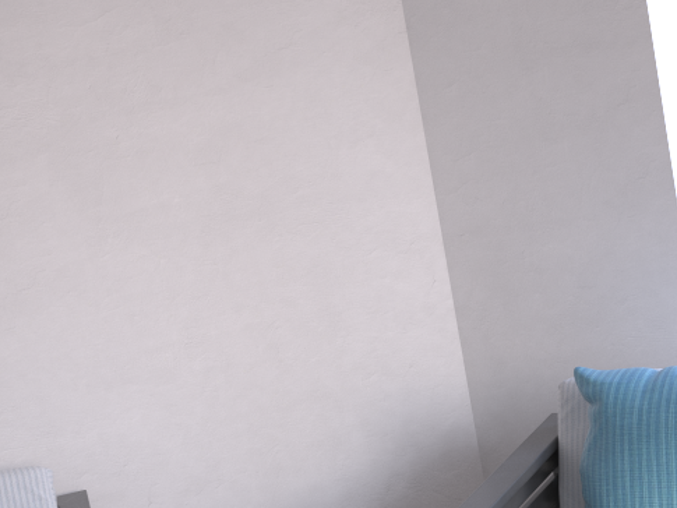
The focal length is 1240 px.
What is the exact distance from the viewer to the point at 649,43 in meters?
2.81

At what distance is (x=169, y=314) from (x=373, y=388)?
0.55 meters

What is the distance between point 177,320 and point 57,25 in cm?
75

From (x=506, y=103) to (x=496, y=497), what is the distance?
101cm

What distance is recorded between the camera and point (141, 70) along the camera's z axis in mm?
2929

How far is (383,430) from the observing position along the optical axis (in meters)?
3.13

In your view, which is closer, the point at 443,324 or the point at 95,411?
the point at 95,411

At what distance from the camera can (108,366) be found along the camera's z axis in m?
2.94

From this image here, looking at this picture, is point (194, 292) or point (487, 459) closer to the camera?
point (194, 292)

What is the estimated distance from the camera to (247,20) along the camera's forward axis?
9.80 ft

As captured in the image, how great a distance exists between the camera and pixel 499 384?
3.14 metres

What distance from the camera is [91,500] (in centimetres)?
295

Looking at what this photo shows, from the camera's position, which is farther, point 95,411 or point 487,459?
point 487,459

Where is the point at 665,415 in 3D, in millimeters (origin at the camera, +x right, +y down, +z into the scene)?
(616, 306, 2391)

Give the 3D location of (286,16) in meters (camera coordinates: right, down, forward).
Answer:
(-0.13, -0.58, 3.01)

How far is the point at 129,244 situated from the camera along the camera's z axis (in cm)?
294

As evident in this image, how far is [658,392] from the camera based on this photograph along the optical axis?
7.97 feet

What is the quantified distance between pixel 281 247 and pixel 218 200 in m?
0.20

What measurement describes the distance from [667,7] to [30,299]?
5.38 ft

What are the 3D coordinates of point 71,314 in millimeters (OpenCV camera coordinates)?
(-636, 145, 2916)

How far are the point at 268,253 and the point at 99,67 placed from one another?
0.60m
